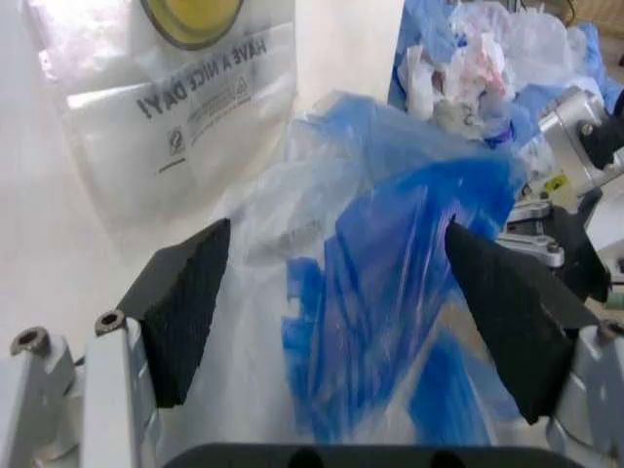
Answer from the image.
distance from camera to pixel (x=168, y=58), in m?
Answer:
approximately 0.314 metres
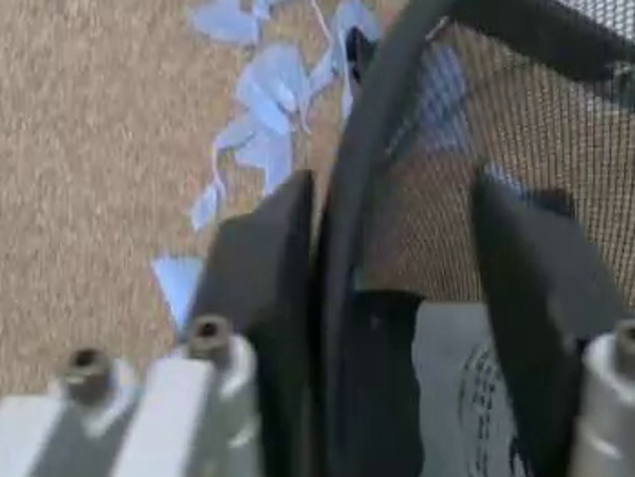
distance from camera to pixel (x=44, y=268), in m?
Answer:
approximately 0.363 metres
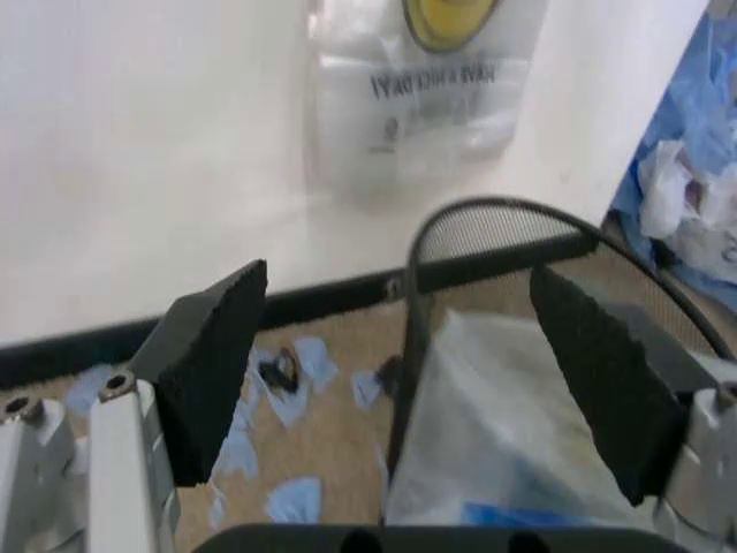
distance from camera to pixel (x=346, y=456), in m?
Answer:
approximately 0.474 metres
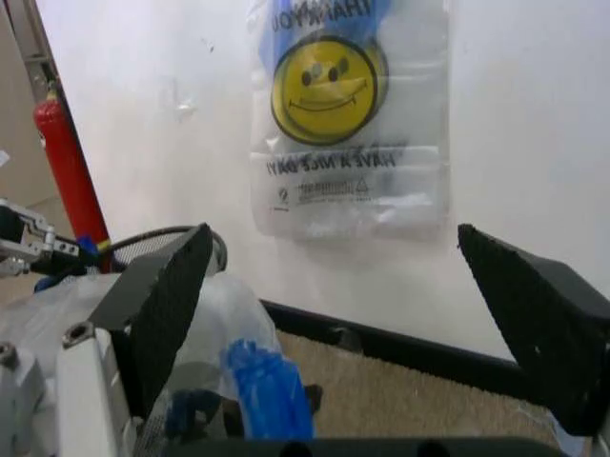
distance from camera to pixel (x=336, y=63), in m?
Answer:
approximately 0.432 metres
